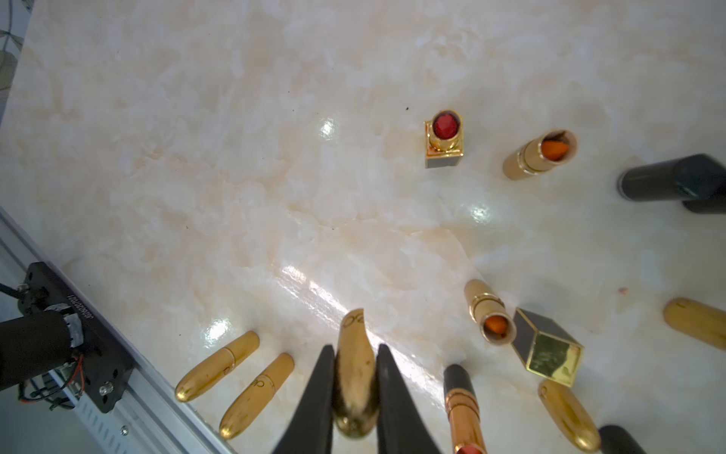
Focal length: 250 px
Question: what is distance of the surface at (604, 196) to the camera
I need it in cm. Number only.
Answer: 16.2

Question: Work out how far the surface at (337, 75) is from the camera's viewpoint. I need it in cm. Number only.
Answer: 21.2

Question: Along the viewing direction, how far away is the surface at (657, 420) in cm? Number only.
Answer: 15.6

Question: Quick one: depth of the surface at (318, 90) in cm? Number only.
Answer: 21.7

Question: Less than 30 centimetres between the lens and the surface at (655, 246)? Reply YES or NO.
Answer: YES

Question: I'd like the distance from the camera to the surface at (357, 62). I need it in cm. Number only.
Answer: 20.7

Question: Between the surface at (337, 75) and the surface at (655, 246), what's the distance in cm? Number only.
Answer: 24.2

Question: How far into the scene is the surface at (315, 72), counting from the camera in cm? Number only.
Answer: 21.8

